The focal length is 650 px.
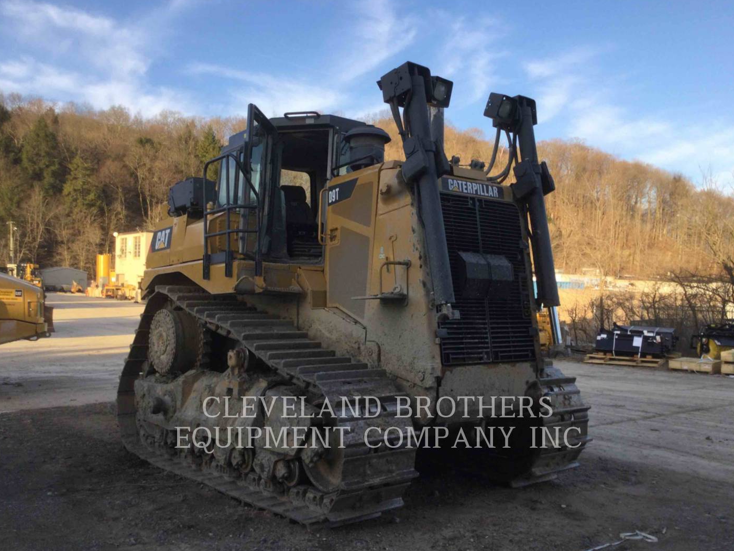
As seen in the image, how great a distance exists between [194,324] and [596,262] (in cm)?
4642

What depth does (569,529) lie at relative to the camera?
4.91 m

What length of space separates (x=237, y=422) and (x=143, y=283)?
10.2 feet

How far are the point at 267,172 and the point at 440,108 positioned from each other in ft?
5.87

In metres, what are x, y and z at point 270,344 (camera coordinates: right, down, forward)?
(-0.81, 0.58, 5.43)

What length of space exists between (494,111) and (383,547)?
3910mm

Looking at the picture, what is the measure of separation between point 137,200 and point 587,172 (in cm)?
4538

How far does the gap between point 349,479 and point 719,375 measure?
47.4 ft

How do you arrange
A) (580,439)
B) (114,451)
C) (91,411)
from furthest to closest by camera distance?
(91,411) → (114,451) → (580,439)

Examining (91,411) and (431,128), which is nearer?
(431,128)

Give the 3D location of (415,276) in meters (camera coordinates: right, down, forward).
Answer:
(0.38, 0.00, 4.99)

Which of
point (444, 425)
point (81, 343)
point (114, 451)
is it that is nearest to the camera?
point (444, 425)

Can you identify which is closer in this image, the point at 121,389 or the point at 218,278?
the point at 218,278

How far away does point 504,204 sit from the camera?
5817 millimetres

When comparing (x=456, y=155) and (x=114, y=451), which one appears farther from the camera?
(x=114, y=451)

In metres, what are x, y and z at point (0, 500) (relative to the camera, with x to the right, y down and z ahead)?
(-3.10, 1.91, 5.46)

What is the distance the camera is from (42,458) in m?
6.91

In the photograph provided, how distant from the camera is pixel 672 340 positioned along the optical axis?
1802cm

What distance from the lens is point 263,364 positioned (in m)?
6.08

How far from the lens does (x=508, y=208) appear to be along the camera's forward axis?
583 centimetres

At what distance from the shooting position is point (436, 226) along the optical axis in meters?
4.89

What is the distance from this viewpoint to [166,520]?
197 inches

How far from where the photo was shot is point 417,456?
688 cm
